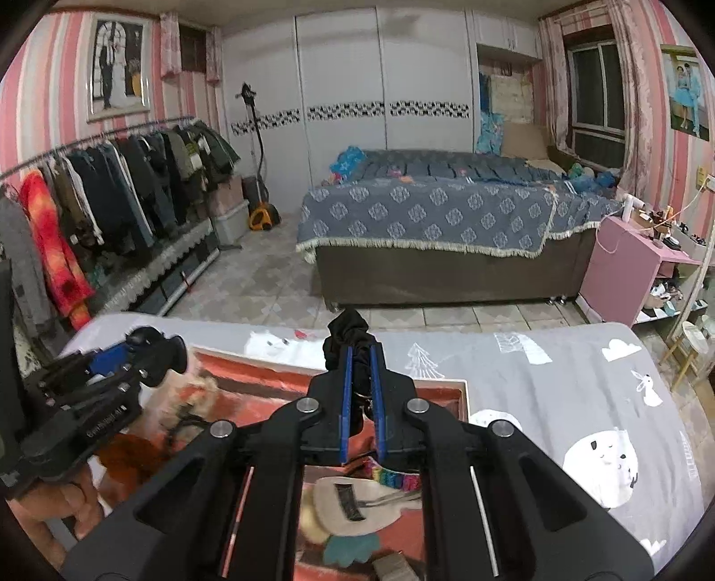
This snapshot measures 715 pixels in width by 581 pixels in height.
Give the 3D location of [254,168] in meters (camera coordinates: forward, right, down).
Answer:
(3.018, -1.249, -1.418)

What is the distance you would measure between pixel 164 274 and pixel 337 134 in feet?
7.58

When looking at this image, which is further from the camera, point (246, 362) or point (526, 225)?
point (526, 225)

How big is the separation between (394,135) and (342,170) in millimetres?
1056

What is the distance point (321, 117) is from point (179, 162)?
1775 millimetres

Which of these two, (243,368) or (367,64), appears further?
(367,64)

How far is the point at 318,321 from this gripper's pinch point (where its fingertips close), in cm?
145.5

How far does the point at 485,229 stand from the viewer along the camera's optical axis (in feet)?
3.97

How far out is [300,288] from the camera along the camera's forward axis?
184.9 cm

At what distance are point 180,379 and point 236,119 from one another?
348.2 cm

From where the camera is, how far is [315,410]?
7.5 cm

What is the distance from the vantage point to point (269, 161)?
2986 mm

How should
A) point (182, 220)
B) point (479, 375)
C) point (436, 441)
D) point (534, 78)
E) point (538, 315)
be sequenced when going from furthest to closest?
1. point (534, 78)
2. point (182, 220)
3. point (538, 315)
4. point (479, 375)
5. point (436, 441)

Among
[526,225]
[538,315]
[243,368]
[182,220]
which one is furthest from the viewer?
[182,220]

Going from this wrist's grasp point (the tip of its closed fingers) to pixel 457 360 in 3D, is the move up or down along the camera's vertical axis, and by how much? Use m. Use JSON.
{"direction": "down", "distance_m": 0.051}

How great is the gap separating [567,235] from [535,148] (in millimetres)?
2113

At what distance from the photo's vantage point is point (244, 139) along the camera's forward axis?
2.85 metres

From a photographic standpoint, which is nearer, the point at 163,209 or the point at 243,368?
the point at 243,368

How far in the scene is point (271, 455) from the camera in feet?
0.18

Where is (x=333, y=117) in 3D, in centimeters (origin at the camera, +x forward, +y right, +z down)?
(269.4, -26.6, -187.6)

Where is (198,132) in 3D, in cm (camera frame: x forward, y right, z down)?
(172.7, -129.3, -124.1)

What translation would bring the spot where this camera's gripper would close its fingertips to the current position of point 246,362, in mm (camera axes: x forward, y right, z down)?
(158, -126, 52)

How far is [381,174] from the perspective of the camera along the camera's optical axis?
2.18 meters

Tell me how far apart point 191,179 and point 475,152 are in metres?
2.87

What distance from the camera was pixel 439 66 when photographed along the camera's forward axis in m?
2.23

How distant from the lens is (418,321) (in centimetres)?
145.6

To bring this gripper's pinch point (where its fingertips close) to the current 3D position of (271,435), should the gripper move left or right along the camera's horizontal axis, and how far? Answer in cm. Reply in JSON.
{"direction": "left", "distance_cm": 2.4}
